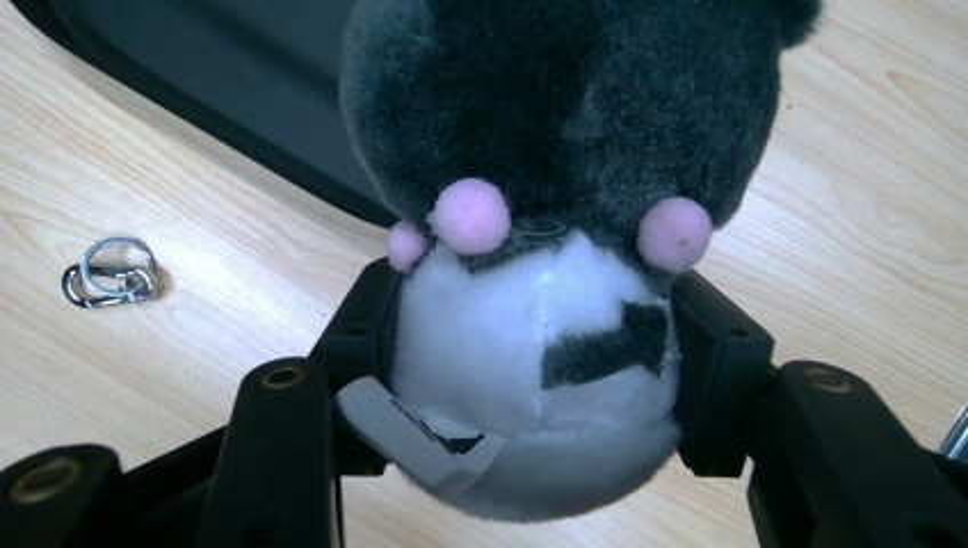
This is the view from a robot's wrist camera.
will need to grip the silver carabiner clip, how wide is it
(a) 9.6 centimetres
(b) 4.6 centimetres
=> b
